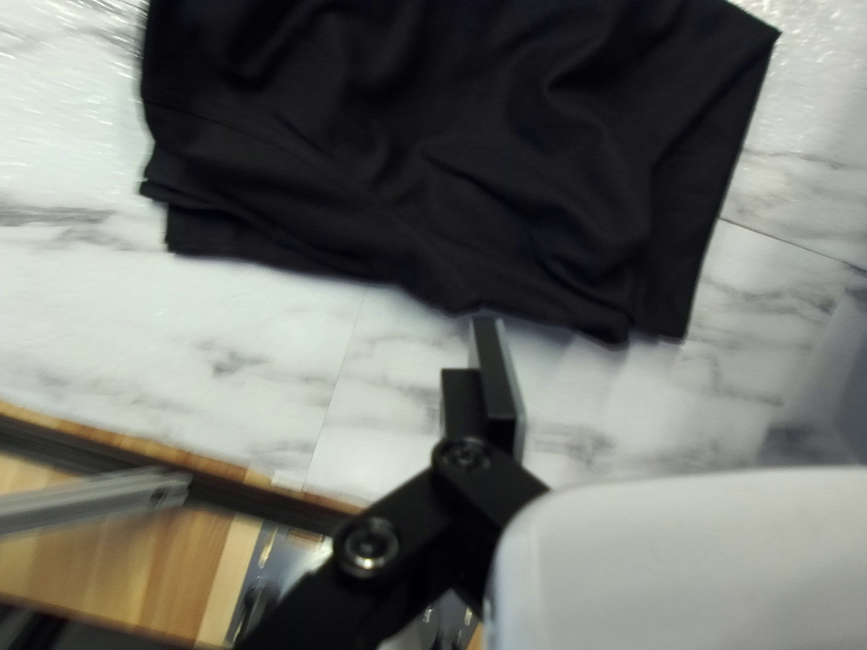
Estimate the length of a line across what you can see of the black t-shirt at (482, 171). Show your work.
Actual span ≈ 36.8 cm
Endpoints: (146, 171), (731, 171)
Apparent span = 731 - 146 = 585 px
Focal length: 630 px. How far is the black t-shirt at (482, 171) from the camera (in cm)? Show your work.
Distance = focal length · actual span / apparent span = 630 · 36.8 / 585 = 39.6 cm
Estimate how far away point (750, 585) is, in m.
0.07
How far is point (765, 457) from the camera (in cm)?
46.8
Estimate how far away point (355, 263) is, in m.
0.42
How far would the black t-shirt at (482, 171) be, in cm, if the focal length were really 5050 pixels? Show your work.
Distance = focal length · actual span / apparent span = 5050 · 36.8 / 585 = 317.7 cm
